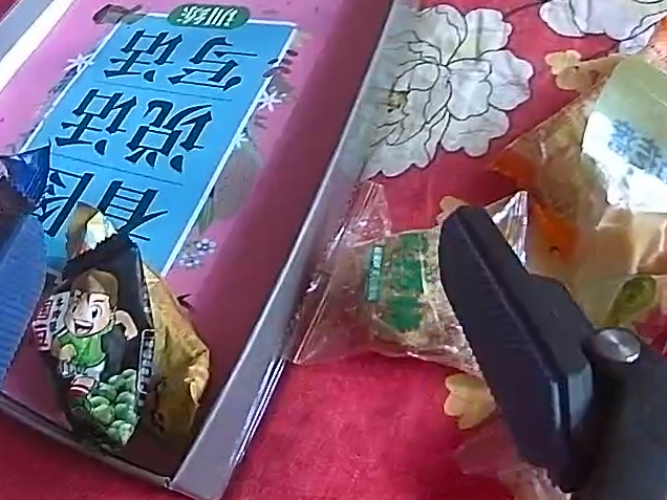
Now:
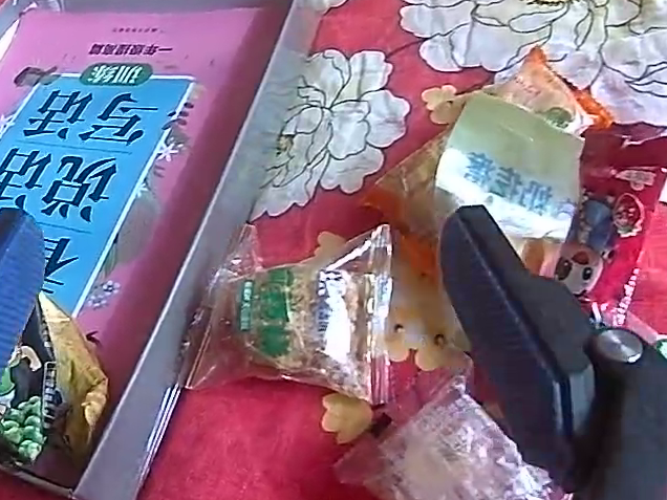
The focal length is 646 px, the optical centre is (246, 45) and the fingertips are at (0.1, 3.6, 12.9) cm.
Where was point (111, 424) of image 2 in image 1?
[220, 401]
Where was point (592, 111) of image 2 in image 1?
out of view
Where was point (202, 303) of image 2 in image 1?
[319, 268]
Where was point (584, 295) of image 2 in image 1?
out of view
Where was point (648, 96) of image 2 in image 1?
out of view
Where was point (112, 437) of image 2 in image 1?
[218, 416]
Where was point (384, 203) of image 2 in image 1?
[516, 169]
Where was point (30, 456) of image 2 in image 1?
[121, 438]
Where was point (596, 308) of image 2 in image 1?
out of view
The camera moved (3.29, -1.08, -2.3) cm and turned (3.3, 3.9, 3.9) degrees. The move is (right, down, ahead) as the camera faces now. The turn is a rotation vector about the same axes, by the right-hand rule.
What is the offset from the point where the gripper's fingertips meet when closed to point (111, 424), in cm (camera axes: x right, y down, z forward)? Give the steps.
In image 1: (220, 401)
Lens distortion: too large to triangulate
Depth ≈ 18.2 cm
Right of the camera ≈ -4.4 cm
Down from the camera ≈ 12.4 cm
From the fingertips = (right, down, depth) - fingertips = (-4.4, 12.4, 18.2) - (0.1, 3.6, 12.9) = (-4.5, 8.8, 5.3) cm
Between the fingers? no
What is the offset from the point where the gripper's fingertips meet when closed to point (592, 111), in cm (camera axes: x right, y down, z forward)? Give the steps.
In image 1: out of view, so can't triangulate
Depth ≈ 23.3 cm
Right of the camera ≈ 13.9 cm
Down from the camera ≈ 2.7 cm
From the fingertips = (right, down, depth) - fingertips = (13.9, 2.7, 23.3) - (0.1, 3.6, 12.9) = (13.8, -0.9, 10.4) cm
Between the fingers? no
